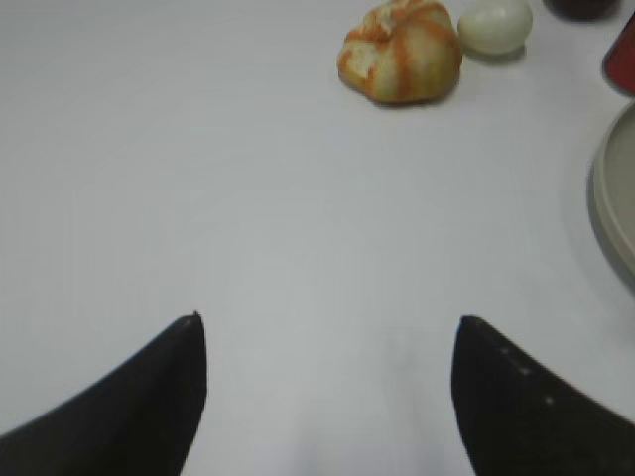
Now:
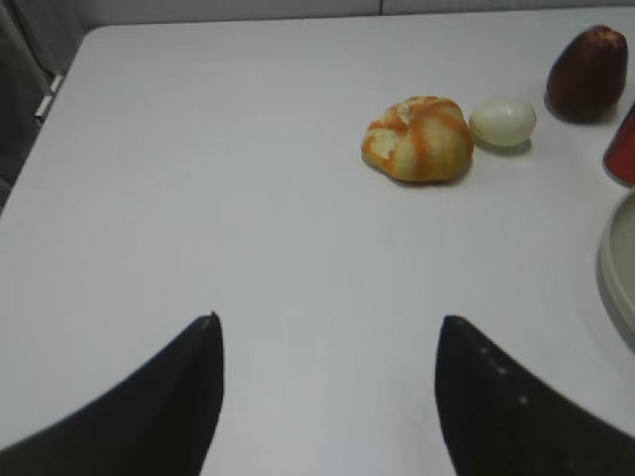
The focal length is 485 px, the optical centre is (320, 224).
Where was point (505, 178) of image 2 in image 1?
[496, 91]
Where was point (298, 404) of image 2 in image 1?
[283, 353]
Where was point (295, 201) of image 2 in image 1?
[267, 132]
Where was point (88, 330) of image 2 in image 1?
[58, 290]
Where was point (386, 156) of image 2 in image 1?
[365, 74]
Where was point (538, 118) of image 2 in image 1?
[534, 17]
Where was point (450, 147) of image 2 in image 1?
[437, 60]
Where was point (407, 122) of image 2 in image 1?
[388, 30]
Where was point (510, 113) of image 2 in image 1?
[503, 14]
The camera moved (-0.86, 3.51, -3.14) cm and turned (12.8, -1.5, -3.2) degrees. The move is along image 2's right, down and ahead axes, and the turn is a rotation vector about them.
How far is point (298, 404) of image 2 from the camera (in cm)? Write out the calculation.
Match in image 1: (283, 353)
Lens distortion: small
Corrected for the turn = (283, 353) rotated by (-12.8, 1.5, 3.2) degrees = (282, 476)
Shift in y = 476 - 404 = 72 px
Pixels from centre = 476 - 224 = 252 px
Depth = (focal length × move down - pixels from centre × move ahead) / shift = (485 × 3.51 - 252 × (-3.14)) / 72 = (1702.35 - (-791.28)) / 72 = 2493.63 / 72 = 34.6 cm
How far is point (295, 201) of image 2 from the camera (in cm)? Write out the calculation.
Match in image 1: (267, 132)
Lens distortion: small
Corrected for the turn = (267, 132) rotated by (-12.8, 1.5, 3.2) degrees = (283, 239)
Shift in y = 239 - 201 = 38 px
Pixels from centre = 239 - 224 = 15 px
Depth = (focal length × move down - pixels from centre × move ahead) / shift = (485 × 3.51 - 15 × (-3.14)) / 38 = (1702.35 - (-47.1)) / 38 = 1749.45 / 38 = 46.0 cm
